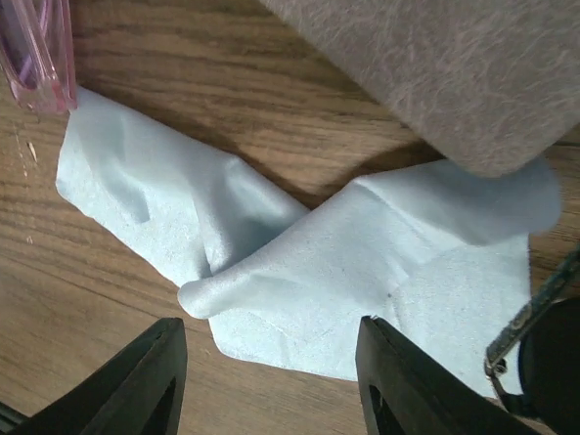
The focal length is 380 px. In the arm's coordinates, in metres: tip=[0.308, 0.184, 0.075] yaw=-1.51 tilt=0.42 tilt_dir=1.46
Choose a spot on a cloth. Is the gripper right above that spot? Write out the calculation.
Cloth: pixel (420, 246)
Where the gripper would land: (326, 252)
Gap right in the image ≈ 0.030 m
Gap up in the image ≈ 0.004 m
Image right, in the arm's axes = (cos(yaw), sin(yaw)) = (cos(-1.51), sin(-1.51)) = (0.061, -0.998)
Image up, in the arm's axes = (-sin(yaw), cos(yaw)) = (0.998, 0.061)
Move = gap right · image right + gap up · image up = 0.030 · (0.061, -0.998) + 0.004 · (0.998, 0.061) = (0.006, -0.030) m
New position = tip + move = (0.308, 0.184) + (0.006, -0.030) = (0.314, 0.154) m
Distance to move = √(0.006² + (-0.030)²) = 0.031 m
Lined up (within 0.02 m)? 0.031 ≥ 0.02, so no
